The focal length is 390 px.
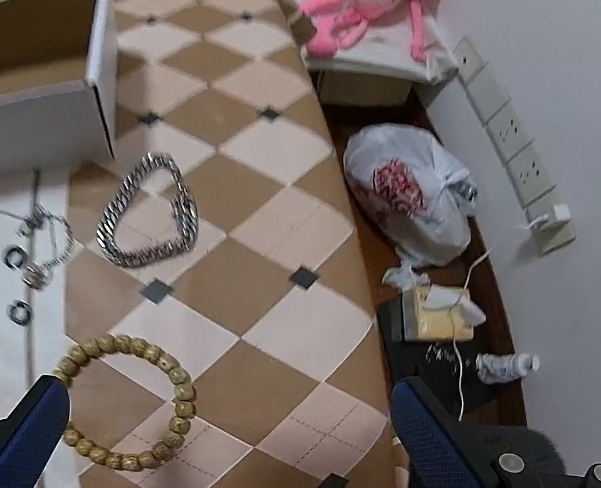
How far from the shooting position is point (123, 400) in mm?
171

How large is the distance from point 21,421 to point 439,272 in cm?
79.0

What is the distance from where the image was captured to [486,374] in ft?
2.213

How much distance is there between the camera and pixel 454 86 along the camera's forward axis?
0.738 metres

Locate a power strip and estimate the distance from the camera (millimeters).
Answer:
(514,138), 621 millimeters

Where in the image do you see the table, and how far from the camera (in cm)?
(264, 282), 21.5 cm

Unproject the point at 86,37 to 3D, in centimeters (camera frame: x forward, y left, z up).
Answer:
(23.4, 15.5, 16.5)

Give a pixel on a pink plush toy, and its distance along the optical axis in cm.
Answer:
[376,0], 70.4 cm

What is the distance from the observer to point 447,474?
0.075 m

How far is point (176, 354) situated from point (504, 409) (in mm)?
763

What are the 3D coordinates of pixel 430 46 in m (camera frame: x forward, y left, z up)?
(0.728, -0.299, 0.425)

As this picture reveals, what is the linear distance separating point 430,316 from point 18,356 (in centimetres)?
62.2

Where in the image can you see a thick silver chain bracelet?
(151, 213)

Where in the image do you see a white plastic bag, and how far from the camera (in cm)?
(408, 201), 62.3 cm

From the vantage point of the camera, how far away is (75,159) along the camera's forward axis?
8.19 inches

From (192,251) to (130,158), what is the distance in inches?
2.98

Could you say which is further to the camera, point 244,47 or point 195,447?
point 244,47

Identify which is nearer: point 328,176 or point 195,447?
point 195,447

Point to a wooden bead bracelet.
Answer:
(129, 401)

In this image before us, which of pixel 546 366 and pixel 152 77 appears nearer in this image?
pixel 152 77

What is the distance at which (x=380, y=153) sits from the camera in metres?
0.704

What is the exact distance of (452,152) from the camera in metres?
0.792

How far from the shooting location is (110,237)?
0.658 feet
